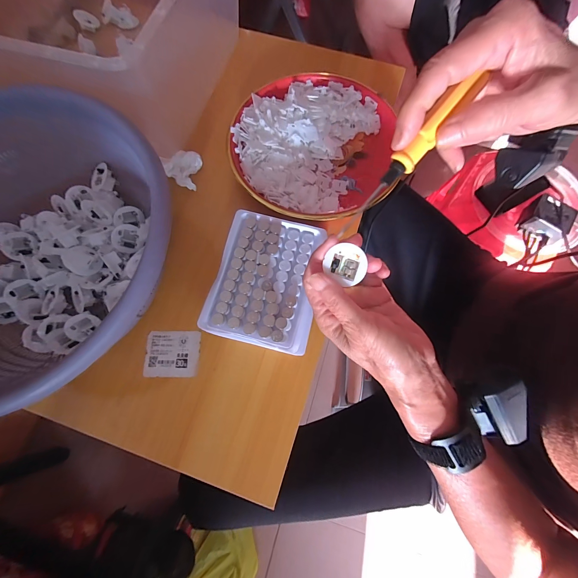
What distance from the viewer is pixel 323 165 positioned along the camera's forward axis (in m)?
0.364

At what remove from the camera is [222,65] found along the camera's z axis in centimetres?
39.9

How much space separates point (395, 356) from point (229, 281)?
6.38 inches

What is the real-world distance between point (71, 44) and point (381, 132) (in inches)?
19.03

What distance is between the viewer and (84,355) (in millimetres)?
199

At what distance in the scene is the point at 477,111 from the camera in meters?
0.154

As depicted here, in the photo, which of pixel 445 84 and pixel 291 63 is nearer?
pixel 445 84

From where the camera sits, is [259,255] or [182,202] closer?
[259,255]

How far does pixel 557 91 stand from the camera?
0.468 feet

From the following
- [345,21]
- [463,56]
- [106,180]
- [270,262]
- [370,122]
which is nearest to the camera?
[463,56]

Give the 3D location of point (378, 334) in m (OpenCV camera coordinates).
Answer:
(0.064, 0.033, 0.199)

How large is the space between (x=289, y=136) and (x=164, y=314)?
0.872ft

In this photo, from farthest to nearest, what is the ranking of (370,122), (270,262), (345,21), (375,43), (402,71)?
(345,21), (375,43), (402,71), (370,122), (270,262)

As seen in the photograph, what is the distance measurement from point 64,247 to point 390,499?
0.496 metres

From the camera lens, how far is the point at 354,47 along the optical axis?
1.006 metres

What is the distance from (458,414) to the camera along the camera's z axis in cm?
21.8

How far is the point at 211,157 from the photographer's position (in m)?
0.363

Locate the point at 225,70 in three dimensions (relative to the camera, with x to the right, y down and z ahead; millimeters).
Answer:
(-91, -316, 403)

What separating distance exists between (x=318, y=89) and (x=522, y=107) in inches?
11.70

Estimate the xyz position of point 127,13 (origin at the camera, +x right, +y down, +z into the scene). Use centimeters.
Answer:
(-24.5, -41.9, 42.5)

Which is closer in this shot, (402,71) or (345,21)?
(402,71)

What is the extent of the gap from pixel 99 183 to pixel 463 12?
30.29 inches

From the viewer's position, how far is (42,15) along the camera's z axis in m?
0.414
